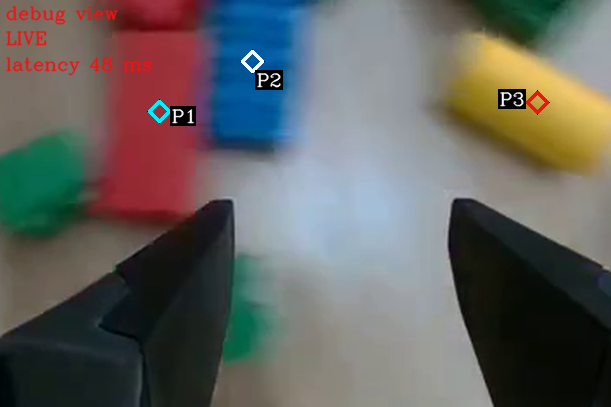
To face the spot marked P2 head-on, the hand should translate 2.2 centimetres to the left and 1.0 centimetres up.
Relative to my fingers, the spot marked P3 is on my right.
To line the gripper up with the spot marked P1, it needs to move 5.1 centimetres to the left.
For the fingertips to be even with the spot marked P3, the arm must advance 9.2 centimetres.
